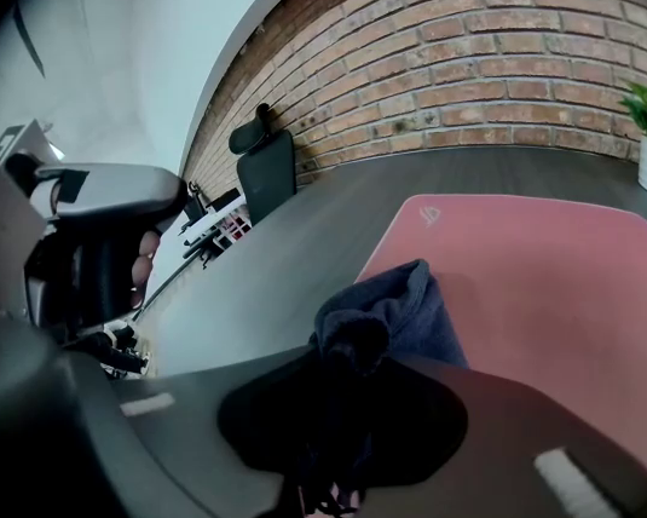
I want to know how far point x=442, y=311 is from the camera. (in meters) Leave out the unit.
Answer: 0.122
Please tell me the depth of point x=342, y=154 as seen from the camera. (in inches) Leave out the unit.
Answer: 26.1
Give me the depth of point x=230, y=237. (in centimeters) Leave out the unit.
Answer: 119.2
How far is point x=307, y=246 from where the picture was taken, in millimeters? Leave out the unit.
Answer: 303
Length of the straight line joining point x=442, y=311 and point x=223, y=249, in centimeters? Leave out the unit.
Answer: 114.0
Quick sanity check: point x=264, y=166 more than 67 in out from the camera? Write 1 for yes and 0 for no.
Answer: 0
